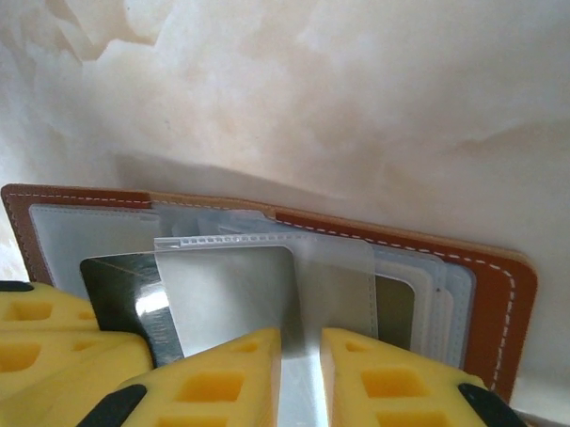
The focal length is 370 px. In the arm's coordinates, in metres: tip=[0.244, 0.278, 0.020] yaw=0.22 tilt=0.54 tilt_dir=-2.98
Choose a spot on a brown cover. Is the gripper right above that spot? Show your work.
Brown cover: pixel (506, 280)
Spot straight below the gripper: (306, 341)
Offset right in the picture ~ 0.040 m
Offset up in the picture ~ 0.029 m
Picture right, in the arm's axes = (cos(yaw), sin(yaw)) = (cos(0.22), sin(0.22)) = (0.976, 0.218)
Picture up, in the arm's axes = (-sin(yaw), cos(yaw)) = (-0.218, 0.976)
Move = offset right * picture right + offset up * picture up = 0.040 * (0.976, 0.218) + 0.029 * (-0.218, 0.976) = (0.033, 0.037) m
Target = tip + move = (0.244, 0.278) + (0.033, 0.037) = (0.277, 0.315) m
Distance to move = sqrt(0.033**2 + 0.037**2) = 0.050 m
Lined up (within 0.02 m)? 0.050 >= 0.02, so no
